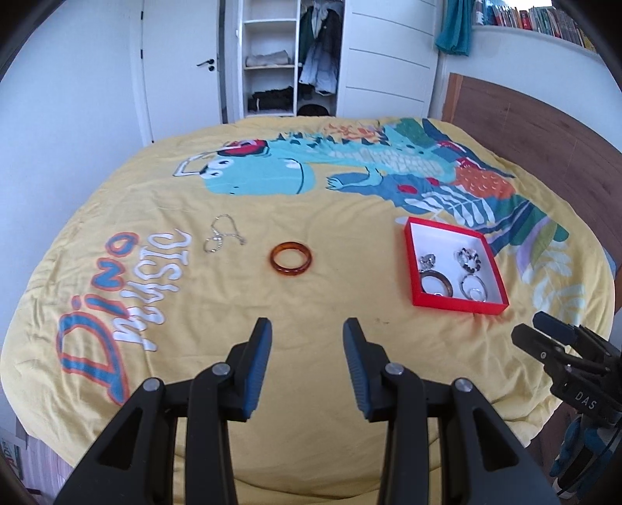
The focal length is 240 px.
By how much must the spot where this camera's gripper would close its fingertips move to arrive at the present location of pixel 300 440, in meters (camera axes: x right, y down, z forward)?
(-0.009, 0.174, 0.091)

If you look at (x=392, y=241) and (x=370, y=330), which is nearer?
(x=370, y=330)

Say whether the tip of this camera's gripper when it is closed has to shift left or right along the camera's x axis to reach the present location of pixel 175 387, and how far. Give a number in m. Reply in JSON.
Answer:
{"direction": "left", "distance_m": 0.048}

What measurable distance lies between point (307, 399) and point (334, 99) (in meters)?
1.830

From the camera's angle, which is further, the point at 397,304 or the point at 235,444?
the point at 397,304

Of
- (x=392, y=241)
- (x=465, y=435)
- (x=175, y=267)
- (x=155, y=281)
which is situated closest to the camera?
(x=465, y=435)

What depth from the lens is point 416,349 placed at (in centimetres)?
31.2

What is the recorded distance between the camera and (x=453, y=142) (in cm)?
84.8

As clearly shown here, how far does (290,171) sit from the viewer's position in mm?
672

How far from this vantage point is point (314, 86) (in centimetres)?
131.0

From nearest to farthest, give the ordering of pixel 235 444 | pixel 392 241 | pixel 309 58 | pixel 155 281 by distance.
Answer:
1. pixel 235 444
2. pixel 155 281
3. pixel 392 241
4. pixel 309 58

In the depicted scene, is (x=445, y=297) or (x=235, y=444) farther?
(x=445, y=297)

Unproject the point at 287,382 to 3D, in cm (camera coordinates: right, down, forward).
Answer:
(-2.6, 15.3, 27.6)

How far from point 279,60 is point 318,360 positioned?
70.49 inches

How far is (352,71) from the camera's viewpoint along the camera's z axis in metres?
1.202

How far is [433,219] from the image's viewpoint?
0.534m

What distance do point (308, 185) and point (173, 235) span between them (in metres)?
0.363

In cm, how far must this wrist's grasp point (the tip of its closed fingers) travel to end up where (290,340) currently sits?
20.6

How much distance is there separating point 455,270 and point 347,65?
1.519 meters

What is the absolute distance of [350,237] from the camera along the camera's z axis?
1.563 ft

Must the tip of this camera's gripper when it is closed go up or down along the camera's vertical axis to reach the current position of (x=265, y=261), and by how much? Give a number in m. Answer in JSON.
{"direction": "up", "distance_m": 0.036}

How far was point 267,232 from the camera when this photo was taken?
47.7cm

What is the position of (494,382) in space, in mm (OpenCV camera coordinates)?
(296, 191, 255)

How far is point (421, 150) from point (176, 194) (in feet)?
3.226

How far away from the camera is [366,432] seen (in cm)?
23.0

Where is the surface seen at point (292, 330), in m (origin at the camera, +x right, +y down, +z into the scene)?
(-0.023, 0.097, 0.331)
